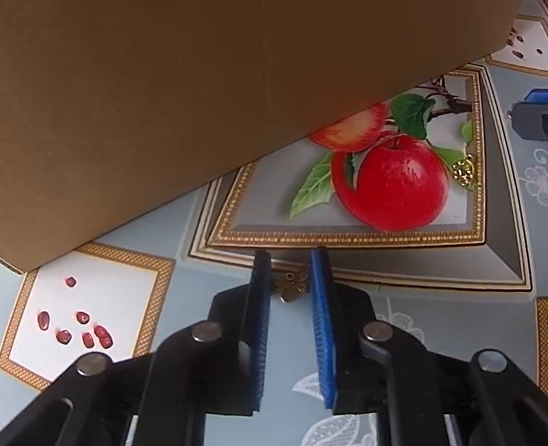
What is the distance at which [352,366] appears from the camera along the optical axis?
71mm

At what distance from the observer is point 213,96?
111 mm

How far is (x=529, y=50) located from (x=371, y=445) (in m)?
0.243

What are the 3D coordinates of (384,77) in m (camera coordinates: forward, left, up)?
(0.149, -0.049, 0.063)

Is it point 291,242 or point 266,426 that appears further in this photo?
point 291,242

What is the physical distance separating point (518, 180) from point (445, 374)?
0.117 metres

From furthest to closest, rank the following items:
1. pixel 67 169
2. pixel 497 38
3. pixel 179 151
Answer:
pixel 497 38 > pixel 179 151 > pixel 67 169

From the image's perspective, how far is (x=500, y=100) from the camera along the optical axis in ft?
0.540

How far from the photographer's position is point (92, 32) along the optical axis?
0.237ft

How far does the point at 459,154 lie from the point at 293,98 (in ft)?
0.264

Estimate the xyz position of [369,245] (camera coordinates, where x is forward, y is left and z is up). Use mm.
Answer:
(134, -35, -9)

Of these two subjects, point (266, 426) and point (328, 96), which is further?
point (328, 96)

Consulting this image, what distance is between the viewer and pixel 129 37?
7.9 centimetres

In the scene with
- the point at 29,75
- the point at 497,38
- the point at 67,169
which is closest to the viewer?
the point at 29,75

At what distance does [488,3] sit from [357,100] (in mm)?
89

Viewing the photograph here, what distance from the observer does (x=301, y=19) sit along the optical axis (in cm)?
10.1

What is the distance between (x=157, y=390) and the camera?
0.204 ft

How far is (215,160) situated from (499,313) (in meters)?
0.123

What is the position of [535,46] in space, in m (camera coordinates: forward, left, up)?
(0.183, -0.177, 0.112)

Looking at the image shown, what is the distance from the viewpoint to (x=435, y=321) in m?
0.119

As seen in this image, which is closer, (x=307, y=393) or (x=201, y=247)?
(x=307, y=393)

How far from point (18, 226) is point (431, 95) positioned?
0.634 ft

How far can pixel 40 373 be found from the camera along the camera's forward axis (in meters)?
0.116
